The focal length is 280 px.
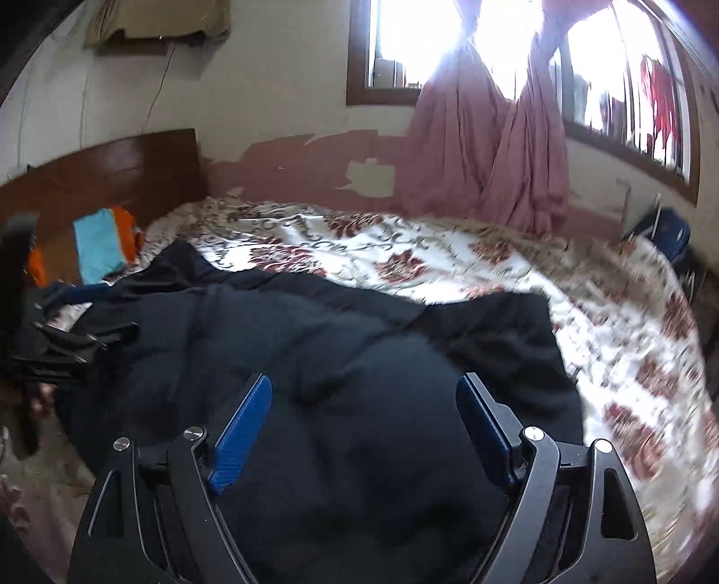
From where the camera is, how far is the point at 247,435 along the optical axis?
0.275 ft

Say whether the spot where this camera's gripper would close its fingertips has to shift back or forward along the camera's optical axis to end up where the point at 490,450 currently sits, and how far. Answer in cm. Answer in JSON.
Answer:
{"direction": "back", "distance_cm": 5.6}

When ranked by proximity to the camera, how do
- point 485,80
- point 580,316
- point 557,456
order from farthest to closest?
1. point 485,80
2. point 580,316
3. point 557,456

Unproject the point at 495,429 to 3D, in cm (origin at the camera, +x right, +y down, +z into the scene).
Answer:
(4.2, 4.0, 7.4)

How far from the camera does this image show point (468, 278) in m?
0.603

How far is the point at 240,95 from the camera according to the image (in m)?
0.994

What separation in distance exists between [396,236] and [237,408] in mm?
730

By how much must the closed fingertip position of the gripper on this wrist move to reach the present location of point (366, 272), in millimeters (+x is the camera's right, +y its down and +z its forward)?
(11, -108, 511)

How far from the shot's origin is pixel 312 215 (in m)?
0.887

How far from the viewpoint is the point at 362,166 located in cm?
104.8

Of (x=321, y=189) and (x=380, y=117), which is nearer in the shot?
(x=380, y=117)

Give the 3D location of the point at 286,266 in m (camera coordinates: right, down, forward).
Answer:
(-0.146, -0.072, 0.524)

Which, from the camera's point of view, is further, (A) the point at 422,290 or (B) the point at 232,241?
(B) the point at 232,241

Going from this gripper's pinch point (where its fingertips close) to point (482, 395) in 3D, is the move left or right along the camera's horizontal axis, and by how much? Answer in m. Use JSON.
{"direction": "right", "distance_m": 0.043}

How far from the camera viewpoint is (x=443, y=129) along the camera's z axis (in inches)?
32.44

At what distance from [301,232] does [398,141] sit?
542 millimetres

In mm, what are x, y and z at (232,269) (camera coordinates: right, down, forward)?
(-255, -67, 500)

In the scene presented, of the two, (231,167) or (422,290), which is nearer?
(422,290)

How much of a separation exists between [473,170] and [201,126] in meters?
1.425

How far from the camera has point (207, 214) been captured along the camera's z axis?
1060 mm

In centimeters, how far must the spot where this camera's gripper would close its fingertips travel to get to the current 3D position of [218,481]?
8.4

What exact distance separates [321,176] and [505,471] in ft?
4.072

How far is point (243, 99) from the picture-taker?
1004 millimetres

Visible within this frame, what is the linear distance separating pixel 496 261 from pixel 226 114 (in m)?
1.429

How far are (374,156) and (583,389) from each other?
3.473ft

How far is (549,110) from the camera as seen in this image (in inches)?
25.37

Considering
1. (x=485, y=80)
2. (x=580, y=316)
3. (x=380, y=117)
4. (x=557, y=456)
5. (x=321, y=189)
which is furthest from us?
(x=321, y=189)
